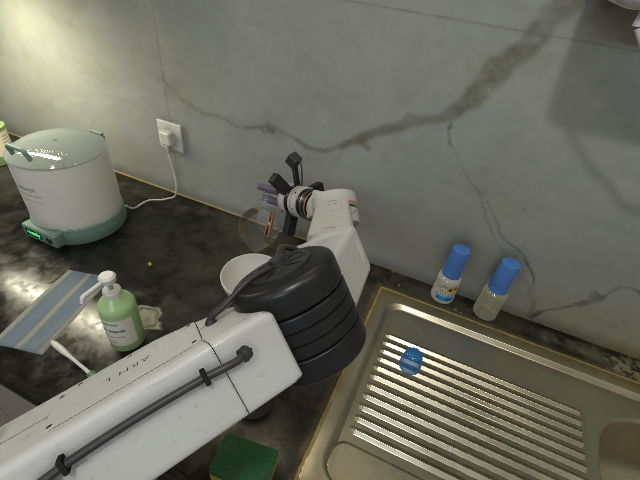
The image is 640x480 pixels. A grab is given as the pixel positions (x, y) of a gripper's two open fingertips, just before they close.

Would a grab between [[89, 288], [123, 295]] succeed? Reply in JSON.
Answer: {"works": true}

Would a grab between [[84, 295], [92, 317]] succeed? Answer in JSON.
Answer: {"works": true}

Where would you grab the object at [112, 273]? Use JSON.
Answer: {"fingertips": [[75, 308], [124, 283]]}

